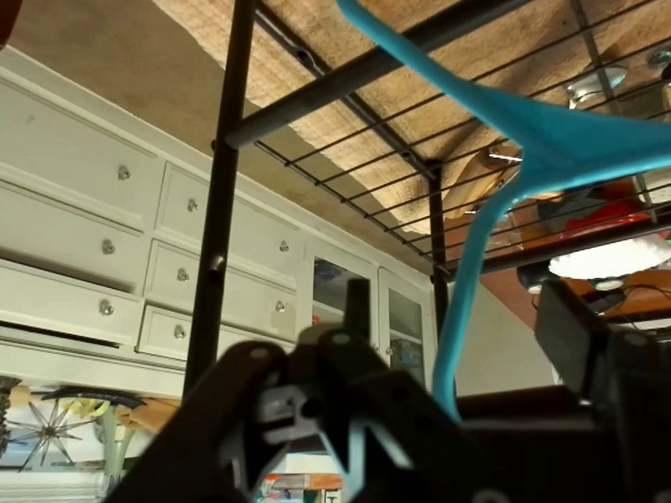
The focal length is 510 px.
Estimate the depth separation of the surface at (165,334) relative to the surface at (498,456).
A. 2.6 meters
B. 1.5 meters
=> B. 1.5 meters
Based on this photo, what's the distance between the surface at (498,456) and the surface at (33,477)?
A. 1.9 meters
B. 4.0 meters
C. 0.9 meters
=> A. 1.9 meters
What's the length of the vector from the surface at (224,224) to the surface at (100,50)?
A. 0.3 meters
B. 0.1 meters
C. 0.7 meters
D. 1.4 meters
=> D. 1.4 meters
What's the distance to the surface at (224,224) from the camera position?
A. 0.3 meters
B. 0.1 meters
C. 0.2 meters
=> A. 0.3 meters
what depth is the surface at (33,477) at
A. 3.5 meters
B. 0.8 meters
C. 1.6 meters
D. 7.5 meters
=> C. 1.6 meters
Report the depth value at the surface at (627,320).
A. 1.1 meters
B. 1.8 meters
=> A. 1.1 meters
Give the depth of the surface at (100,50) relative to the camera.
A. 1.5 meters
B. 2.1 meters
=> A. 1.5 meters
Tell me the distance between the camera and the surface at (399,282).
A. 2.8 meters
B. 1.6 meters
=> A. 2.8 meters
